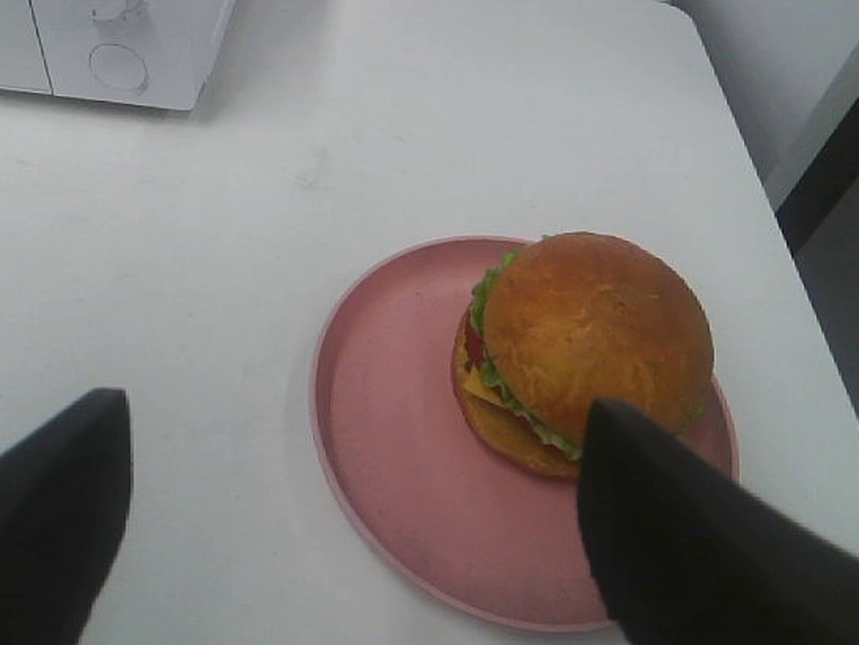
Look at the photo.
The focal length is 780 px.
> How far forward of the tool tip is the burger located at column 586, row 345, along the tool axis (centimetres)?
about 18.0cm
> The gripper needs to line up with the round pink plate located at column 389, row 439; what side-to-side move does that take (centimetres)?
right by 1.6cm
> sideways move needed to align with the burger located at column 586, row 345 (centimetres)?
right by 9.3cm
> How far ahead along the tool axis is the round pink plate located at column 389, row 439 from the TCP (centimetres)?
about 21.5cm
